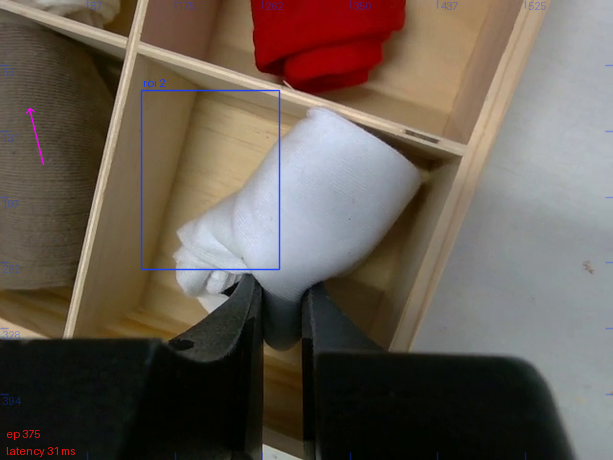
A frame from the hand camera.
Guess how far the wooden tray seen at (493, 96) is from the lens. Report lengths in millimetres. About 104 millimeters from the camera.
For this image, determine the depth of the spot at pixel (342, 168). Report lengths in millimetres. 108 millimeters.
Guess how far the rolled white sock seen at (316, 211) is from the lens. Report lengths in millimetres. Estimated at 111 millimeters.
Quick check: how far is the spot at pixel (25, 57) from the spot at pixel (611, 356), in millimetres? I'd say 249 millimeters.
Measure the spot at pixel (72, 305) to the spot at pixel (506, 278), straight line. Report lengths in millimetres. Close to 170 millimeters.
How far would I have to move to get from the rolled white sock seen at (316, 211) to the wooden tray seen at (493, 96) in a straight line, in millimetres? I get 59 millimeters.
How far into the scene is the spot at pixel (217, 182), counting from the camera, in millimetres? It's 167 millimeters away.
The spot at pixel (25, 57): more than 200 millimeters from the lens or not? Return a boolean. False
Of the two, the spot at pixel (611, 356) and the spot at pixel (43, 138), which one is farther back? Looks like the spot at pixel (611, 356).
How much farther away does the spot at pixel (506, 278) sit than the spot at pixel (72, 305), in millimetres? It's 21 millimeters farther away.
